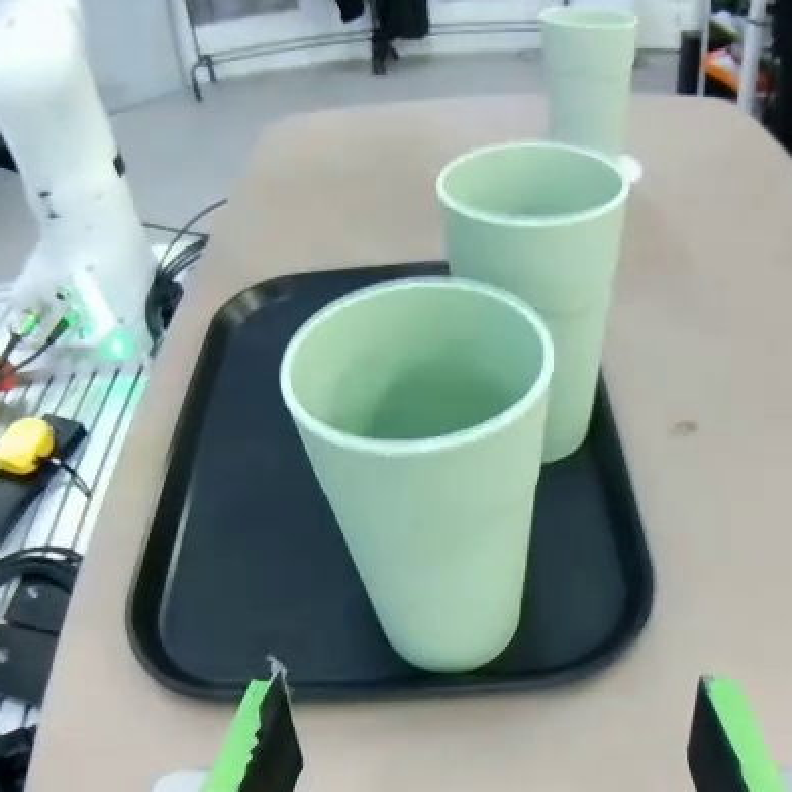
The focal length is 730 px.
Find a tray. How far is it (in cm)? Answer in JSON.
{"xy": [245, 578], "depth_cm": 36.9}
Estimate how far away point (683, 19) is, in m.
3.318
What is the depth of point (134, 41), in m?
3.207
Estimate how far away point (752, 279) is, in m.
0.530
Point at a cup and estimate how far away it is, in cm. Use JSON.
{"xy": [417, 378], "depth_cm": 28.3}
